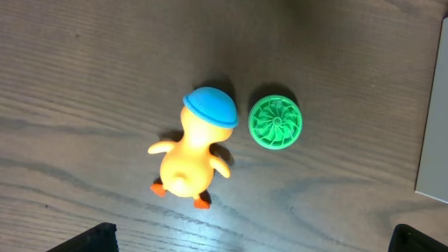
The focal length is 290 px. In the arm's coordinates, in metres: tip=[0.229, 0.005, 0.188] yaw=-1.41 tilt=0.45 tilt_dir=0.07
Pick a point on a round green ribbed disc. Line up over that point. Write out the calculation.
Round green ribbed disc: at (276, 115)
Where the gripper would land: (239, 170)
Error right in the picture ≈ 0.032 m
Error up in the picture ≈ 0.055 m
Picture right, in the arm's axes = (cos(yaw), sin(yaw)) = (cos(-1.41), sin(-1.41)) = (0.160, -0.987)
Picture up, in the arm's axes = (-sin(yaw), cos(yaw)) = (0.987, 0.160)
Move = error right × picture right + error up × picture up = 0.032 × (0.160, -0.987) + 0.055 × (0.987, 0.160) = (0.059, -0.023) m
New position = tip + move = (0.229, 0.005) + (0.059, -0.023) = (0.288, -0.018) m
Length of the move = √(0.059² + (-0.023)²) = 0.063 m
Already lined up (within 0.02 m)? 0.063 ≥ 0.02, so no
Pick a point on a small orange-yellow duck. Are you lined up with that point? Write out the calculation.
Small orange-yellow duck: at (190, 164)
Where the gripper would land: (239, 170)
Error right in the picture ≈ -0.045 m
Error up in the picture ≈ 0.009 m
Picture right, in the arm's axes = (cos(yaw), sin(yaw)) = (cos(-1.41), sin(-1.41)) = (0.160, -0.987)
Picture up, in the arm's axes = (-sin(yaw), cos(yaw)) = (0.987, 0.160)
Move = error right × picture right + error up × picture up = -0.045 × (0.160, -0.987) + 0.009 × (0.987, 0.160) = (0.002, 0.046) m
New position = tip + move = (0.229, 0.005) + (0.002, 0.046) = (0.231, 0.051) m
Length of the move = √(0.002² + 0.046²) = 0.046 m
Lined up (within 0.02 m)? 0.046 ≥ 0.02, so no
